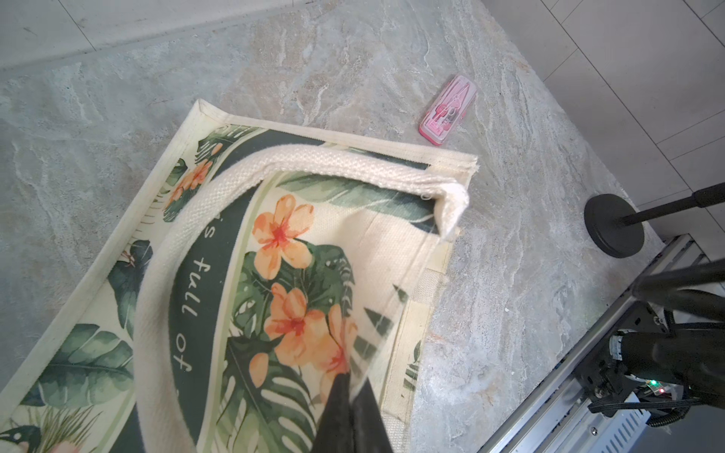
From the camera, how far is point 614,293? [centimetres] The range from the camera to point 614,293 is 43.6 centimetres.
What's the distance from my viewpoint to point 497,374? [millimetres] The distance from the camera to point 497,374 is 354 millimetres.
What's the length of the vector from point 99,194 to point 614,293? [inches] From point 99,194 to point 614,293 it is 30.6 inches.
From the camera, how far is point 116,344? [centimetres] From the viewpoint of this photo, point 116,344 is 23.4 centimetres away.
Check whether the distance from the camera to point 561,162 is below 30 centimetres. no
